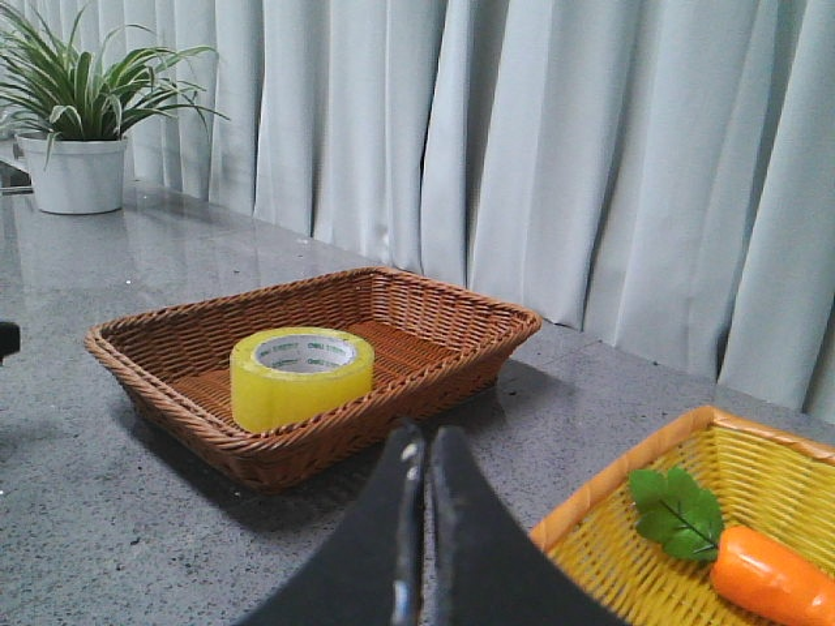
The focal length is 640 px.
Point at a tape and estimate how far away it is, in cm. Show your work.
Position in the image: (294, 374)
Edges: (232, 381), (371, 375)
Apparent size = sqrt((371 - 232)^2 + (381 - 375)^2) = 139 px
Actual size ≈ 10.3 cm
Depth = focal length * actual size / apparent size = 640 * 10.3 / 139 = 47.4 cm
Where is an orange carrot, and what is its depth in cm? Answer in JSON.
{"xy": [761, 574], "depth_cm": 34.0}
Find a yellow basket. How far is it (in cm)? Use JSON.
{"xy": [770, 476], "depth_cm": 42.1}
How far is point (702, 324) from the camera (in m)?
0.645
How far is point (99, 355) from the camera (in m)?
0.467
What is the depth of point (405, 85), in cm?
85.9
